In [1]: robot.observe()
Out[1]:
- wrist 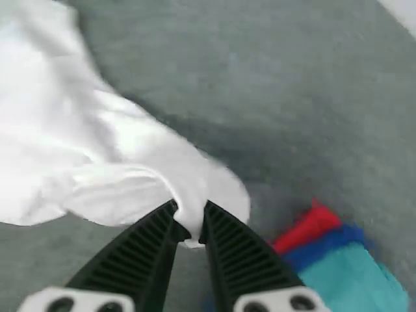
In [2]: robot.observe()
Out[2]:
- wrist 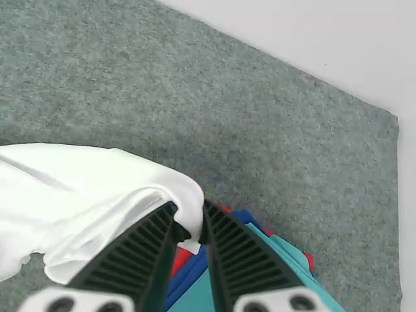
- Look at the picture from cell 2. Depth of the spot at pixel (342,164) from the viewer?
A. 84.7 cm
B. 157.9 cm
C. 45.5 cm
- C
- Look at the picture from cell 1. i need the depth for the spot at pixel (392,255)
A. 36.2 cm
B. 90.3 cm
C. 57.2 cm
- A
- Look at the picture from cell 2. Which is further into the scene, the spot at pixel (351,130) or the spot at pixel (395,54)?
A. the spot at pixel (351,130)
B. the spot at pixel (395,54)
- A
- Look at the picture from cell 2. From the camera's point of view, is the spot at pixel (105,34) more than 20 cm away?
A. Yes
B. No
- A
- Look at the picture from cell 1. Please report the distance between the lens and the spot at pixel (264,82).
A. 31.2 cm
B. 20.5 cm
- A
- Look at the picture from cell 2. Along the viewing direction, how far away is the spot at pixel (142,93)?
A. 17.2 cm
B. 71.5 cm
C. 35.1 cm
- C
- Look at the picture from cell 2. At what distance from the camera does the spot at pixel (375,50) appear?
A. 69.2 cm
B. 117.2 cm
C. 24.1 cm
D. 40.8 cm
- D
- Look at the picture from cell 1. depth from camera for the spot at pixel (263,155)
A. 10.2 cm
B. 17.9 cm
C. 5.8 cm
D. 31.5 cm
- D
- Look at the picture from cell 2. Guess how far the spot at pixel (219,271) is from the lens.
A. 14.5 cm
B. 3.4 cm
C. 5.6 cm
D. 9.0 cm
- D
